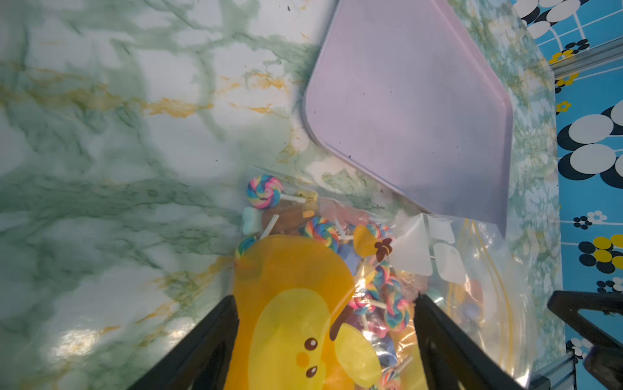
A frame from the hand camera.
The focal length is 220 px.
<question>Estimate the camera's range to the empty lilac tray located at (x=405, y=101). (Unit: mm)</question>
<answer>around 261 millimeters</answer>
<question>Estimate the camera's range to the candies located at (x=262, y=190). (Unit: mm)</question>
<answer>around 159 millimeters</answer>
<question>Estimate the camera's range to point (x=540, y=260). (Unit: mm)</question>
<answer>around 478 millimeters</answer>
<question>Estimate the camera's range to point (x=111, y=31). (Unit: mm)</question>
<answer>around 129 millimeters</answer>
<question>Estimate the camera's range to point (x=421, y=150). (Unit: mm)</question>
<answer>around 272 millimeters</answer>
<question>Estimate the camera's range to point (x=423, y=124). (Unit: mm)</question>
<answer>around 277 millimeters</answer>
